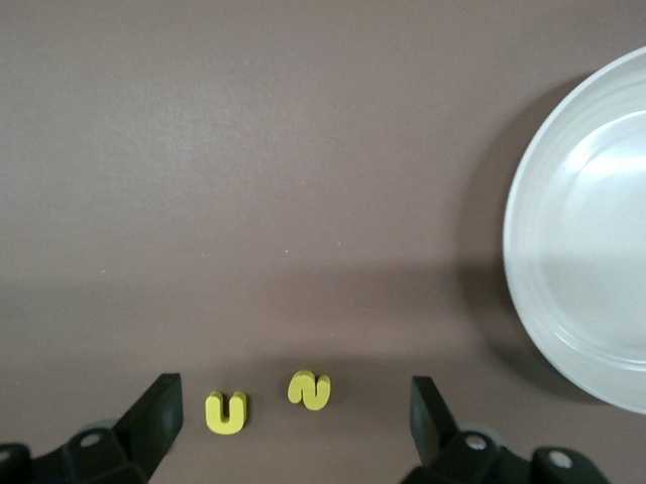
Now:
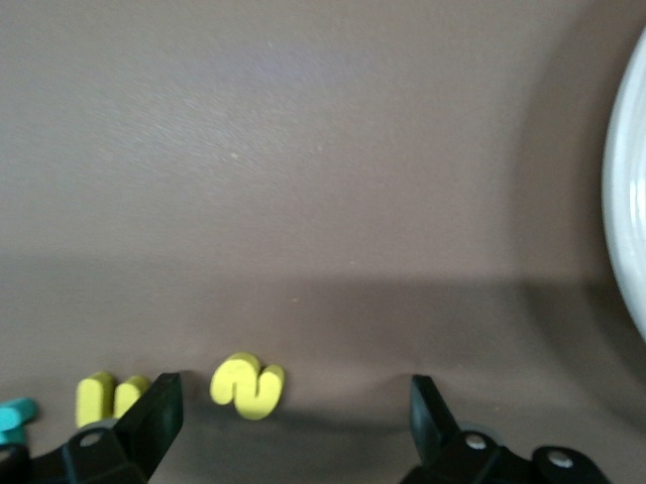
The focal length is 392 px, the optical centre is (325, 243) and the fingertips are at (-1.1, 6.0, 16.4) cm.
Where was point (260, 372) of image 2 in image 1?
[316, 381]
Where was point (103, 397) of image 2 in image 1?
[221, 408]
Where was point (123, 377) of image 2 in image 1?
[229, 393]
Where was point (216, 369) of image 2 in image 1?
[289, 382]
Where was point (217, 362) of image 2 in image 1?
[288, 377]
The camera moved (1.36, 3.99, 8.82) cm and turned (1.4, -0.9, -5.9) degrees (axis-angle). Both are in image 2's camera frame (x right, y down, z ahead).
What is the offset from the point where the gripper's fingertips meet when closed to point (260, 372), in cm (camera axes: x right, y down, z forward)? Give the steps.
Match in image 1: (316, 381)
Lens distortion: small
With the camera's turn undone = (316, 381) rotated by (-1.4, 0.9, 5.9) degrees = (307, 390)
Disparity in x = 307 - 260 = 47 px
Pixels from centre = 307 - 325 = -18 px
Depth = (focal length * move right - pixels from centre * move ahead) / disparity = (392 * 1.36 - (-18) * 8.82) / 47 = (533.12 - (-158.76)) / 47 = 691.88 / 47 = 14.7 cm
Right of the camera = (x - centre x) * depth / focal length = (260 - 325) * 14.7 / 392 = -2.4 cm
Down from the camera = (y - centre y) * depth / focal length = (372 - 243) * 14.7 / 392 = 4.8 cm
From the fingertips = (right, down, depth) - fingertips = (-2.4, 4.8, 14.7) - (-1.1, 6.0, 16.4) = (-1.3, -1.2, -1.7) cm
Would closing now pinch that exact spot? maybe
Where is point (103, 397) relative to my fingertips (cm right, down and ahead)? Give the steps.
Match in image 1: (221, 408)
Lens distortion: small
With the camera's turn undone = (221, 408) rotated by (-1.4, 0.9, 5.9) degrees = (210, 407)
Disparity in x = 210 - 103 = 107 px
Pixels from centre = 210 - 325 = -115 px
Depth = (focal length * move right - pixels from centre * move ahead) / disparity = (392 * 1.36 - (-115) * 8.82) / 107 = (533.12 - (-1014.3)) / 107 = 1547.42 / 107 = 14.5 cm
Right of the camera: about -8.4 cm
Down from the camera: about 5.7 cm
From the fingertips = (right, down, depth) - fingertips = (-8.4, 5.7, 14.5) - (-1.1, 6.0, 16.4) = (-7.3, -0.3, -1.9) cm
Would closing now pinch that exact spot? no
